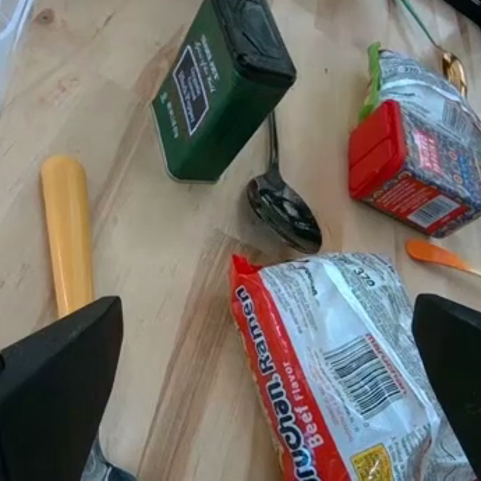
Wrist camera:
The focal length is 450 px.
- sideways move to the glossy ramen packet (mm): 35 to the right
- the glossy ramen packet depth along approach from the jaw tips (mm): 61
- measured fingertip distance to the dark rectangular spice tin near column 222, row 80 (mm): 129
- Cam view up-or-down from the gripper axis for the glossy ramen packet: down
